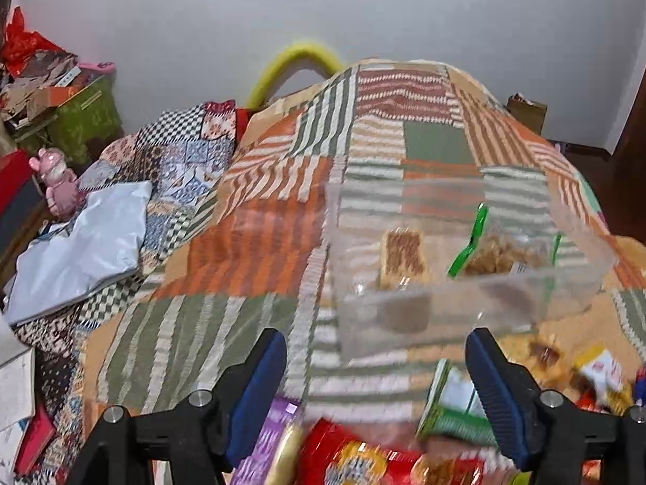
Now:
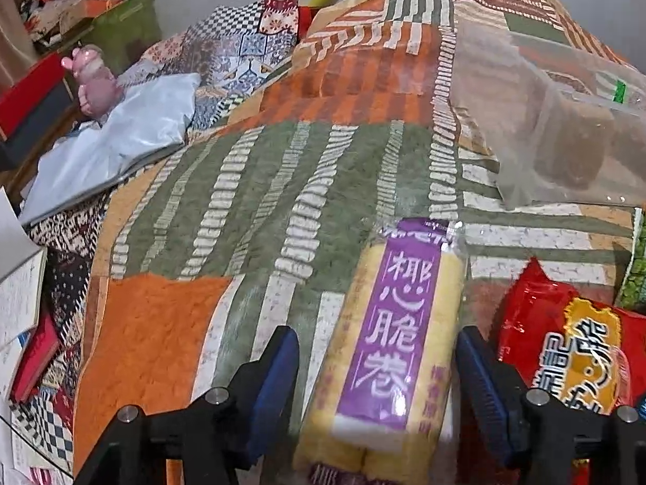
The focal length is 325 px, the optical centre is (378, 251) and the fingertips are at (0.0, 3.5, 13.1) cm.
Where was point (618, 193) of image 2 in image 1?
[463, 325]
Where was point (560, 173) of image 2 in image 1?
[395, 327]
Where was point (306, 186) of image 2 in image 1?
[207, 357]
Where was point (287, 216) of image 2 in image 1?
[196, 380]
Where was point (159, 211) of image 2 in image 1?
[123, 362]
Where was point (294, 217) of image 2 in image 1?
[200, 382]
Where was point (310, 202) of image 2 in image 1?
[209, 370]
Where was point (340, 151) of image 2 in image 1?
[229, 327]
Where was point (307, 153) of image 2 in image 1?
[210, 325]
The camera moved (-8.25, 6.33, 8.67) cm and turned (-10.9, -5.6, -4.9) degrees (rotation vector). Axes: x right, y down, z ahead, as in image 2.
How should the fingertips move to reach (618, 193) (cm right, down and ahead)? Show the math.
Match in image 1: (463, 325)
Lens distortion: too large to triangulate
Estimated depth ≈ 17.0 cm
Right of the camera ≈ 15.9 cm
Down from the camera ≈ -3.8 cm
From the fingertips = (right, down, depth) − fingertips = (15.9, -3.8, 17.0) − (0.0, 3.5, 13.1) = (15.9, -7.3, 3.9) cm
Is that point where the fingertips would close? no
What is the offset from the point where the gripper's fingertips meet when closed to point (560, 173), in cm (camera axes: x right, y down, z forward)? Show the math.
Match in image 1: (395, 327)
Lens distortion: too large to triangulate
Estimated depth ≈ 15.7 cm
Right of the camera ≈ 10.2 cm
Down from the camera ≈ -4.3 cm
From the fingertips = (right, down, depth) − fingertips = (10.2, -4.3, 15.7) − (0.0, 3.5, 13.1) = (10.2, -7.8, 2.6) cm
Is that point where the fingertips would close? no
